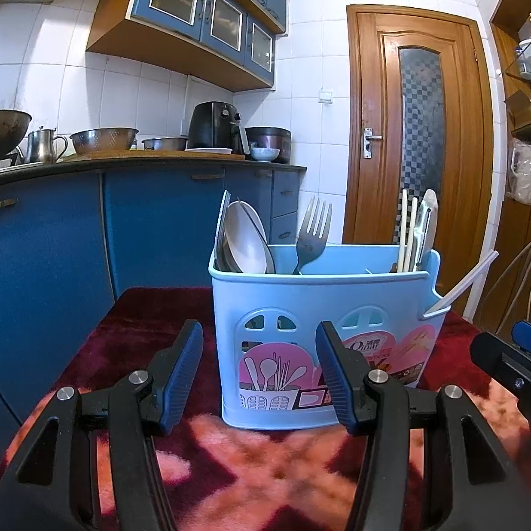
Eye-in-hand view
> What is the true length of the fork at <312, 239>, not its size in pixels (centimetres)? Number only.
5
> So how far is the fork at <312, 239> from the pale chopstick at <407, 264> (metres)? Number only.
0.09
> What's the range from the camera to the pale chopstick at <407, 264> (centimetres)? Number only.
21
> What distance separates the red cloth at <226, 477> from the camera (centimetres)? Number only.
14
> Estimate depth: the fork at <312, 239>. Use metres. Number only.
0.20
